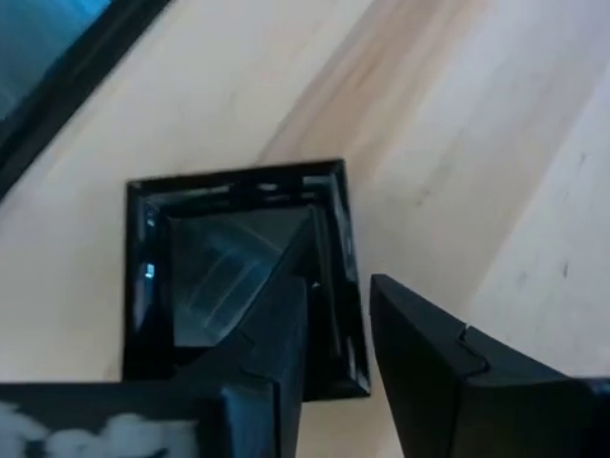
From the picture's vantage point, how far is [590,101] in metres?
0.126

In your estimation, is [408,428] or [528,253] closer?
[408,428]

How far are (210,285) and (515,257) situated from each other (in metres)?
0.087

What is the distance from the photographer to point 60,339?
0.401ft

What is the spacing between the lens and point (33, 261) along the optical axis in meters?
0.129

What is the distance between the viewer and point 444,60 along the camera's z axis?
13.4cm

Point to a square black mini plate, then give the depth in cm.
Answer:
[221,255], 11.7 cm

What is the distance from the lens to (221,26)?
0.472 ft

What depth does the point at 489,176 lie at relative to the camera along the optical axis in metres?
0.123

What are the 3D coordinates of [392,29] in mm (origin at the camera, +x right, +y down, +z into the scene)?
(29, -67, 138)

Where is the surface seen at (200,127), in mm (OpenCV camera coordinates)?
(-34, -33, 135)

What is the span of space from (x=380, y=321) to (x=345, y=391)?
0.020m

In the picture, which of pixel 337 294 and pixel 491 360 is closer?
pixel 491 360

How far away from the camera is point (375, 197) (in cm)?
12.5

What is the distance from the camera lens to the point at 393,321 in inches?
3.40

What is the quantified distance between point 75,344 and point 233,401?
0.343 feet

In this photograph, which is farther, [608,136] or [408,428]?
[608,136]

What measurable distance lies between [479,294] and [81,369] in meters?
0.116
